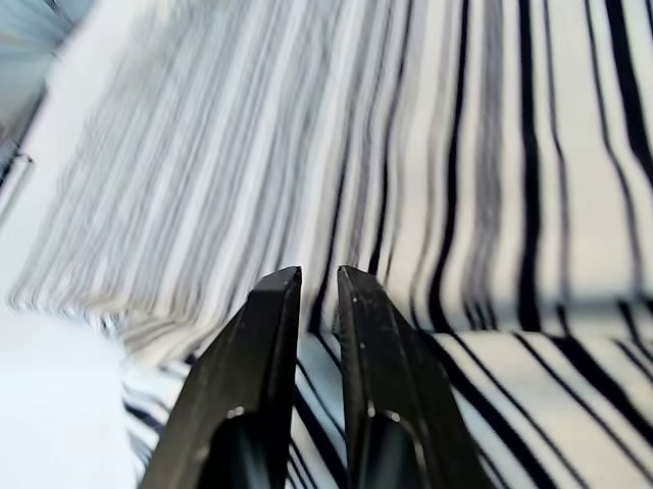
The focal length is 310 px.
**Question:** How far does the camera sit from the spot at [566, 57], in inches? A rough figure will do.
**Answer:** ~4 in

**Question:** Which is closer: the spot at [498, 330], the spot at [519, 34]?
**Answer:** The spot at [498, 330]

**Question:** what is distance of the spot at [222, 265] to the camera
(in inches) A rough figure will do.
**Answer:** ~6 in

